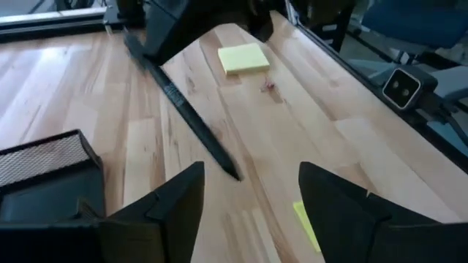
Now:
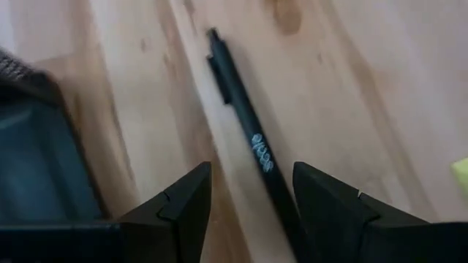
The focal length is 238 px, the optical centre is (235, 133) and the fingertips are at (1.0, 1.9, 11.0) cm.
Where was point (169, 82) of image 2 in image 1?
[152, 164]
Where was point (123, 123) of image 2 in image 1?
[126, 181]
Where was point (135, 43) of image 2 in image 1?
[142, 147]
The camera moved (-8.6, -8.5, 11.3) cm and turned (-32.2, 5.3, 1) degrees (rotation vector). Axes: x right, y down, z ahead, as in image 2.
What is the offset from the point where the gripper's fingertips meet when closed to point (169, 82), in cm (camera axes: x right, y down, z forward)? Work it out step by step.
In image 1: (152, 164)
Lens distortion: small
Without the rotation = (152, 164) rotated by (32.2, -5.3, -1) degrees = (116, 23)
Parallax in y = 23 - 82 = -59 px
Pixels from centre = 23 - 133 = -110 px
Depth = (focal length * move down - pixels from centre * move ahead) / parallax = (238 * (-8.5) - (-110) * 11.3) / (-59) = (-2023 - (-1243)) / (-59) = -780 / (-59) = 13.2 cm
Right of the camera = (x - centre x) * depth / focal length = (169 - 235) * 13.2 / 238 = -3.7 cm
Down from the camera = (y - centre y) * depth / focal length = (82 - 133) * 13.2 / 238 = -2.8 cm
Offset = (right, down, depth) - fingertips = (-3.7, -2.8, 13.2) - (1.0, 1.9, 11.0) = (-4.7, -4.7, 2.2) cm
If I closed now, would that point be between the fingertips? no
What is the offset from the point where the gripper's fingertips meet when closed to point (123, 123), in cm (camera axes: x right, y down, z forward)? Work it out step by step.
In image 1: (126, 181)
Lens distortion: small
Without the rotation = (126, 181) rotated by (32.2, -5.3, -1) degrees = (91, 44)
Parallax in y = 44 - 123 = -79 px
Pixels from centre = 44 - 133 = -89 px
Depth = (focal length * move down - pixels from centre * move ahead) / parallax = (238 * (-8.5) - (-89) * 11.3) / (-79) = (-2023 - (-1005.7)) / (-79) = -1017.3 / (-79) = 12.9 cm
Right of the camera = (x - centre x) * depth / focal length = (123 - 235) * 12.9 / 238 = -6.1 cm
Down from the camera = (y - centre y) * depth / focal length = (123 - 133) * 12.9 / 238 = -0.5 cm
Offset = (right, down, depth) - fingertips = (-6.1, -0.5, 12.9) - (1.0, 1.9, 11.0) = (-7.1, -2.4, 1.9) cm
If I closed now, would that point be between the fingertips? no
